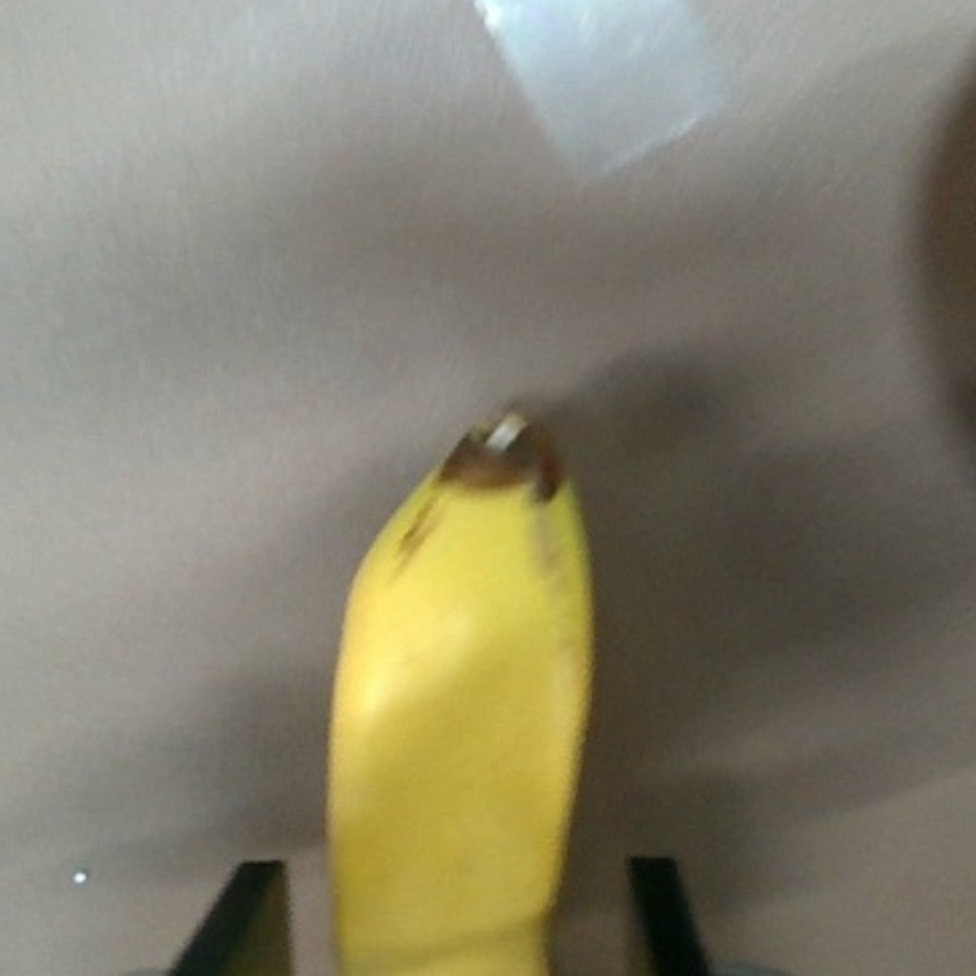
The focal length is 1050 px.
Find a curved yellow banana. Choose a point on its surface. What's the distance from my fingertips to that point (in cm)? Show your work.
Where the fingertips would meet: pixel (459, 913), depth ≈ 16.4 cm
Curved yellow banana: pixel (458, 711), depth ≈ 13.9 cm
Ahead = object depth − fingertip depth = 13.9 − 16.4 = -2.5 cm
Right of the fingertips ≈ 0.1 cm
Down from the fingertips ≈ -3.7 cm
Distance = √(ahead² + right² + down²) = √((-2.5)² + 0.1² + (-3.7)²) = 4.5 cm
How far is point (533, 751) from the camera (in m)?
0.14
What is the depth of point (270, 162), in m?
0.14
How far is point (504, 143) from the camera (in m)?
0.14
